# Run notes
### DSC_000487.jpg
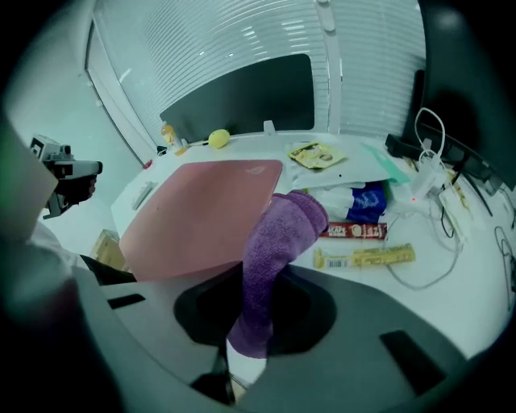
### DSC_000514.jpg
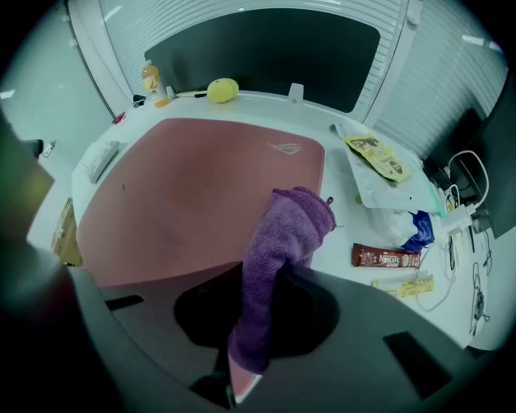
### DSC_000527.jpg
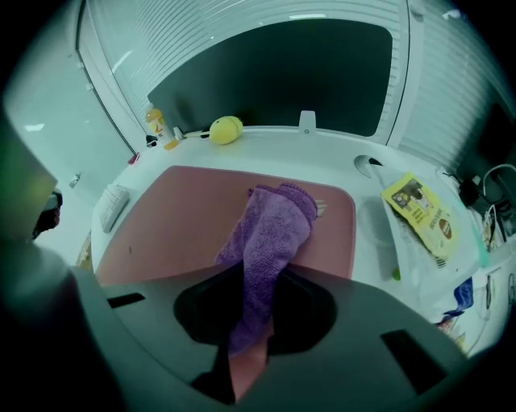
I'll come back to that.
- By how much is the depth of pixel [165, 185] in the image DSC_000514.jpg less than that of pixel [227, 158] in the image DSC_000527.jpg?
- 9.5 cm
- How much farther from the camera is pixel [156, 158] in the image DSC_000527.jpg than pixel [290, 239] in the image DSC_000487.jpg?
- 31.2 cm
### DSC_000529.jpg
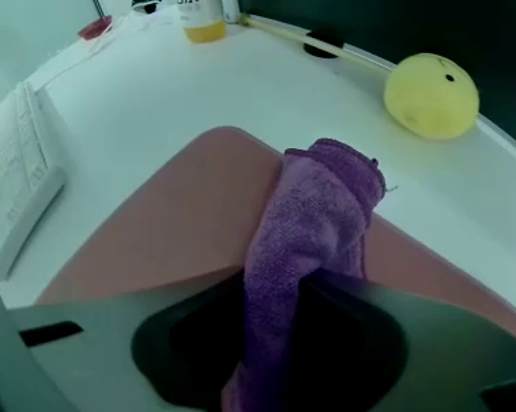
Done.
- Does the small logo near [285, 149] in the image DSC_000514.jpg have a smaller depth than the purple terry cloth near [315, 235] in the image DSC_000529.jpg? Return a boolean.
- False
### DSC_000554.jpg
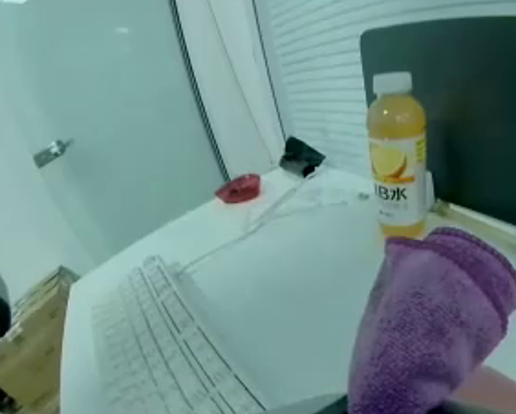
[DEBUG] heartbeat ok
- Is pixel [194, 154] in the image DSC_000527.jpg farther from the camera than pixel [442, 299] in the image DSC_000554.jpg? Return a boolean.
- True
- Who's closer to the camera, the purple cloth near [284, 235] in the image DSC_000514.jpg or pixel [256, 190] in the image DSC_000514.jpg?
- The purple cloth near [284, 235] in the image DSC_000514.jpg
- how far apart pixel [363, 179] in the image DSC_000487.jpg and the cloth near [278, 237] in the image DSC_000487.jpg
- 16.7 cm
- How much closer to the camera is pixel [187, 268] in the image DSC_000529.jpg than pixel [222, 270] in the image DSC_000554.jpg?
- 28.0 cm
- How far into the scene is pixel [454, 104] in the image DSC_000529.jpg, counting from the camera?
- 10.2 cm
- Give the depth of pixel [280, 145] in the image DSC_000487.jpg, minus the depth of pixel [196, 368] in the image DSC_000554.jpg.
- 13.5 cm
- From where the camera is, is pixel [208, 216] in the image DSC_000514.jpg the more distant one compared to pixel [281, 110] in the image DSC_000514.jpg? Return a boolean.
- False
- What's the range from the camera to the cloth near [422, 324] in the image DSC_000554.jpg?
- 7.0 cm
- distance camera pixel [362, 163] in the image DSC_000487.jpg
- 16.6 cm
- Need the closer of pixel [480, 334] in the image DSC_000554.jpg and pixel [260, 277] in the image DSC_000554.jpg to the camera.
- Pixel [480, 334] in the image DSC_000554.jpg
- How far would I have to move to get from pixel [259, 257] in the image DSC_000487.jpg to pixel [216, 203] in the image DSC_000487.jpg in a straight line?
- 19.8 cm
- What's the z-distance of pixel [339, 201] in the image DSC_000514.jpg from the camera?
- 14.8 cm
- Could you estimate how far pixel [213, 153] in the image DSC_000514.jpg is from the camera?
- 18.8 cm
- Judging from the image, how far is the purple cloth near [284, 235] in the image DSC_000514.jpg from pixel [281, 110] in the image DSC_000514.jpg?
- 31.0 cm
